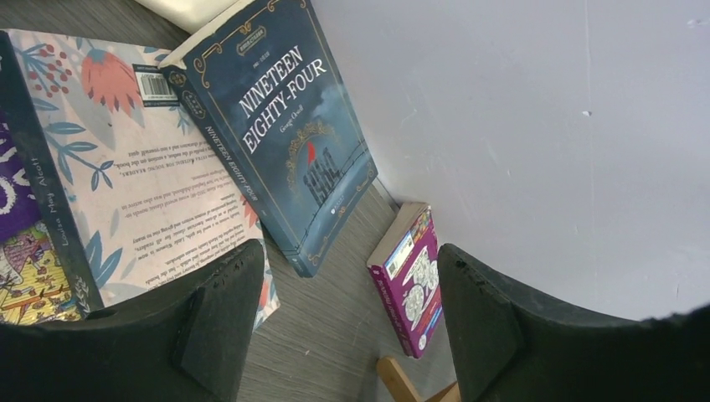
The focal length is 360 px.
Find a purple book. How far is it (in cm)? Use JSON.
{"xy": [403, 259], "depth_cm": 47.8}
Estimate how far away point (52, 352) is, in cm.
4.8
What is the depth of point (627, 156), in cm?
32.1
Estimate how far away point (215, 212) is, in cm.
24.0
